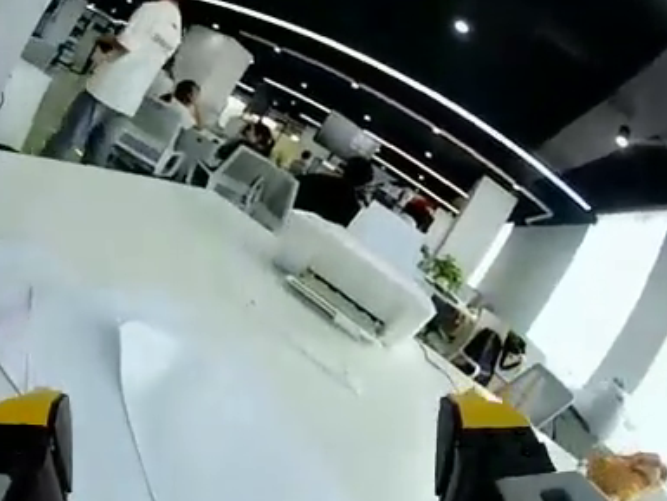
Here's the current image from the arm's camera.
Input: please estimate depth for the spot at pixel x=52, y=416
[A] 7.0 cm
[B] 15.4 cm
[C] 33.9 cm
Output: A
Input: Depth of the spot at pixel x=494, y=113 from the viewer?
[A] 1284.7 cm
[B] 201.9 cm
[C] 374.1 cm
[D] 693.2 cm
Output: C
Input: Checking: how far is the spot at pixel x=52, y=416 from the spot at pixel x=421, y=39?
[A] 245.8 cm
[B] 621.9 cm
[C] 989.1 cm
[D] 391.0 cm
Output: D
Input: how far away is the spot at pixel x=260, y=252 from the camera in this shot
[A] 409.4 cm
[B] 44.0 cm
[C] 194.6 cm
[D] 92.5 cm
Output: D
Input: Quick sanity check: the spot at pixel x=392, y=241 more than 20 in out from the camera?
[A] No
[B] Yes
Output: B
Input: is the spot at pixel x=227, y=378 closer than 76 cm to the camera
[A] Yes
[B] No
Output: A
